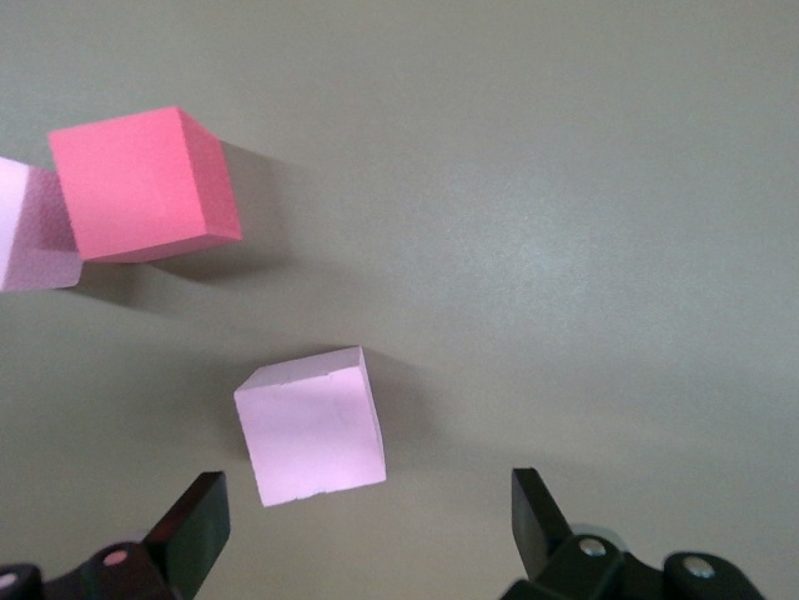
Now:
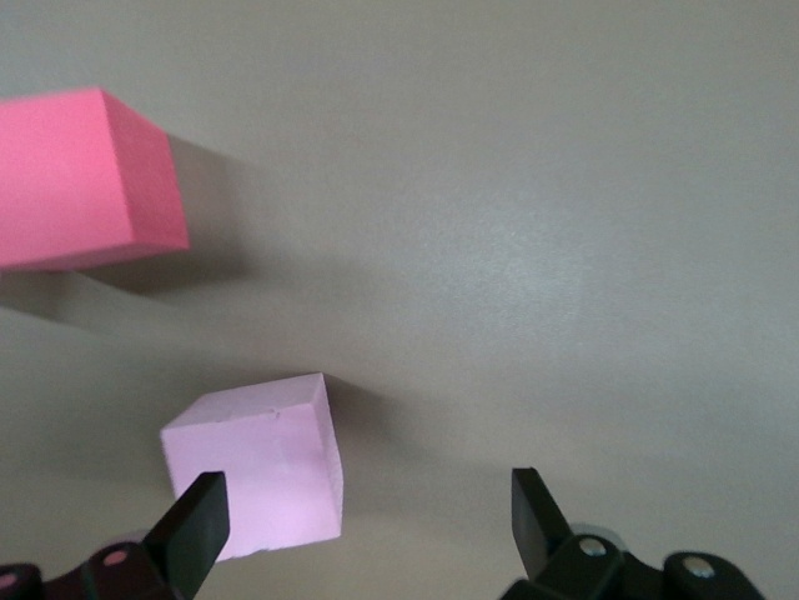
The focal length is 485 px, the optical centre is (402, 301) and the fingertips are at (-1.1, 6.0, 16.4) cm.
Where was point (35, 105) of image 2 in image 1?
[125, 123]
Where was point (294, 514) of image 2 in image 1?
[346, 461]
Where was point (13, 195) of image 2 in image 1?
[107, 198]
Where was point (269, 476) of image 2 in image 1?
[324, 429]
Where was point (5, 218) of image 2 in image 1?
[101, 217]
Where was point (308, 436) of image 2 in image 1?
[356, 396]
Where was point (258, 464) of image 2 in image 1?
[316, 419]
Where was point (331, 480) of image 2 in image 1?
[376, 433]
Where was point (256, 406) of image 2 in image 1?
[311, 372]
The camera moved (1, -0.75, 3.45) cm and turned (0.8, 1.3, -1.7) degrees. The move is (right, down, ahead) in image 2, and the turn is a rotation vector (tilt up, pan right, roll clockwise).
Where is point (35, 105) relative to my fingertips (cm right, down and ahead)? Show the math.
In image 1: (125, 123)
Lens distortion: small
With the camera's turn undone = (125, 123) rotated by (-0.8, -1.3, 1.7) degrees = (117, 120)
Parallax in x = 117 - 35 = 82 px
Pixels from centre = 117 - 402 = -285 px
Depth = (focal length * move right - pixels from centre * move ahead) / parallax = (485 * 1 - (-285) * 3.45) / 82 = (485 - (-983.25)) / 82 = 1468.25 / 82 = 17.9 cm
Right of the camera ≈ -13.7 cm
Down from the camera ≈ -7.3 cm
Offset = (right, down, depth) - fingertips = (-13.7, -7.3, 17.9) - (-1.1, 6.0, 16.4) = (-12.6, -13.3, 1.5) cm
Between the fingers? no
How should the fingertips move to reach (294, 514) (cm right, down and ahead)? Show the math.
In image 1: (346, 461)
Lens distortion: small
With the camera's turn undone = (346, 461) rotated by (-0.8, -1.3, 1.7) degrees = (330, 467)
Parallax in y = 467 - 514 = -47 px
Pixels from centre = 467 - 301 = 166 px
Depth = (focal length * move down - pixels from centre * move ahead) / parallax = (485 * (-0.75) - 166 * 3.45) / (-47) = (-363.75 - 572.7) / (-47) = -936.45 / (-47) = 19.9 cm
Right of the camera = (x - centre x) * depth / focal length = (294 - 402) * 19.9 / 485 = -4.4 cm
Down from the camera = (y - centre y) * depth / focal length = (514 - 301) * 19.9 / 485 = 8.7 cm
Offset = (right, down, depth) - fingertips = (-4.4, 8.7, 19.9) - (-1.1, 6.0, 16.4) = (-3.3, 2.7, 3.5) cm
Between the fingers? no
